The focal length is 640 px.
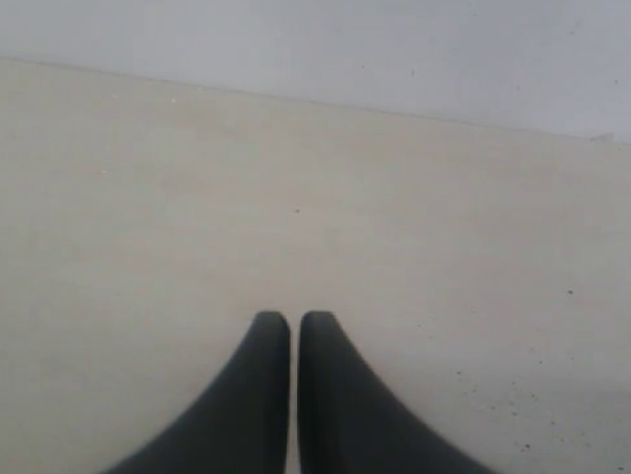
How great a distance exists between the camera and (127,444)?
1.022 ft

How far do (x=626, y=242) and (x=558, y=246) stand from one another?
0.067m

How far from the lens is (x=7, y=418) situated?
1.024ft

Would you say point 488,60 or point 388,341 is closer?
point 388,341

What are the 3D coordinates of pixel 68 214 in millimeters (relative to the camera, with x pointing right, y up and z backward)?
(-174, 16, -452)

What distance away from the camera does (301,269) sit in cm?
44.3

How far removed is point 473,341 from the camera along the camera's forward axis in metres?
0.412

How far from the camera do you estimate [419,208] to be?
0.537 meters

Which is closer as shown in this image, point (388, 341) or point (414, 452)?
point (414, 452)

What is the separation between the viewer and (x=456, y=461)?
0.230 feet

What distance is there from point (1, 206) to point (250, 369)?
41.4cm

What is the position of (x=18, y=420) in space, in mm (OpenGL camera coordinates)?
(-143, -89, -313)

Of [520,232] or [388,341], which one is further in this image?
[520,232]

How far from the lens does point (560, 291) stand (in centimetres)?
47.4

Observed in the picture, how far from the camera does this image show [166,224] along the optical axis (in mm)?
459

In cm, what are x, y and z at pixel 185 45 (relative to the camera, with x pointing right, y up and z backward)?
(-13.0, 19.1, -63.6)

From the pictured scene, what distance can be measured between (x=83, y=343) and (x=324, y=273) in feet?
0.537

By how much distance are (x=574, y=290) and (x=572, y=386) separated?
10.4 centimetres

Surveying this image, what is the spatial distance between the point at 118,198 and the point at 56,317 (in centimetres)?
13.0

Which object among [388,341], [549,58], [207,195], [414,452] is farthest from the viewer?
[549,58]

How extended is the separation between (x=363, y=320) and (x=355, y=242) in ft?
0.276

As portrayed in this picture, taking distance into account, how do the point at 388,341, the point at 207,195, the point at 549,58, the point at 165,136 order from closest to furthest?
the point at 388,341 → the point at 207,195 → the point at 165,136 → the point at 549,58

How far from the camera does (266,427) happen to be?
7.6 cm
